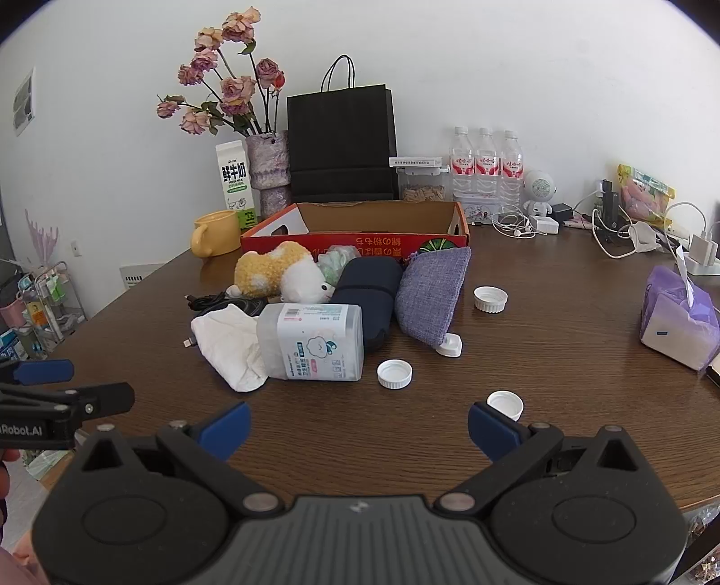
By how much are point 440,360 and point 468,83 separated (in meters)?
0.74

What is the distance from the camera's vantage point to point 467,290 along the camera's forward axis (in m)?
0.43

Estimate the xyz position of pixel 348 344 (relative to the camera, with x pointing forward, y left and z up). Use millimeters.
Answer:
(266, 10, -15)

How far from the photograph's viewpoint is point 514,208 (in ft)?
2.44

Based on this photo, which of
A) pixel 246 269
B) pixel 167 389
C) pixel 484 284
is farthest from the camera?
pixel 484 284

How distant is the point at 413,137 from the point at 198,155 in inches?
26.46

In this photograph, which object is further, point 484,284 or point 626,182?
point 626,182

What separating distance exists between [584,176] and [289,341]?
34.41 inches

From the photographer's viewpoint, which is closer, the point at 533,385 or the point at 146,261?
the point at 533,385

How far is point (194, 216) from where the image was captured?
100.5 cm

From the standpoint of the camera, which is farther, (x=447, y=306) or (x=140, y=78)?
(x=140, y=78)

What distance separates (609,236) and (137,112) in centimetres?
152.0

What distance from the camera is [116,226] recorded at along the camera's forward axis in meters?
1.10

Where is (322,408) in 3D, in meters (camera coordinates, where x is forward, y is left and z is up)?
(0.270, 0.031, -0.069)

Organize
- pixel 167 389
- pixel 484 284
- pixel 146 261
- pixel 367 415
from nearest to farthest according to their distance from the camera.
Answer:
pixel 367 415
pixel 167 389
pixel 484 284
pixel 146 261

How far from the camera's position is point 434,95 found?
0.68m

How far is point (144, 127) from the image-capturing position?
85.1cm

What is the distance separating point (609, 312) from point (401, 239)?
30.4cm

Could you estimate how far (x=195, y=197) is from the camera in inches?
38.01

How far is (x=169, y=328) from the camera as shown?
1.319 feet

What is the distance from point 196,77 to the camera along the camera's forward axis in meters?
0.59

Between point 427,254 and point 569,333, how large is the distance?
0.19 meters

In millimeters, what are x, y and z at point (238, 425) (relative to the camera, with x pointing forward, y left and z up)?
(117, 46, -38)
